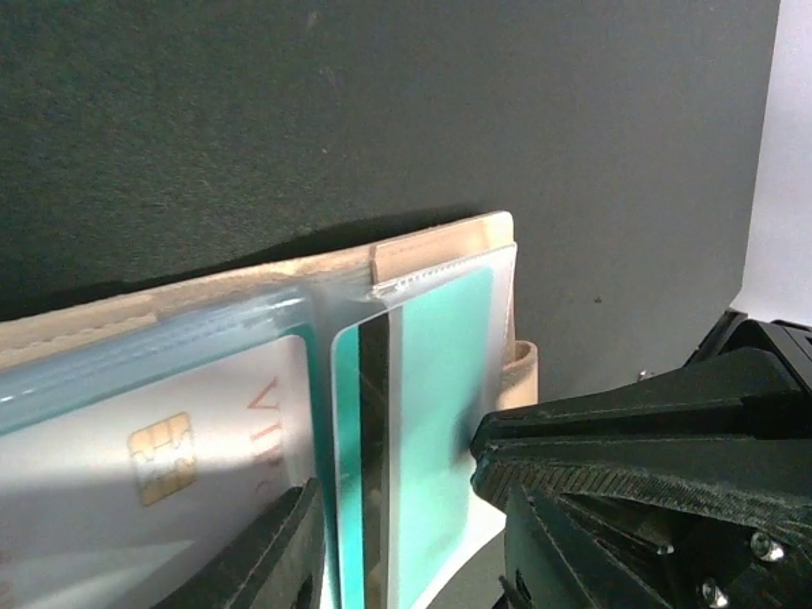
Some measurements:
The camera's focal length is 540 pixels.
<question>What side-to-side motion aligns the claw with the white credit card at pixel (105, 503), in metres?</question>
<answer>left 0.040</answer>
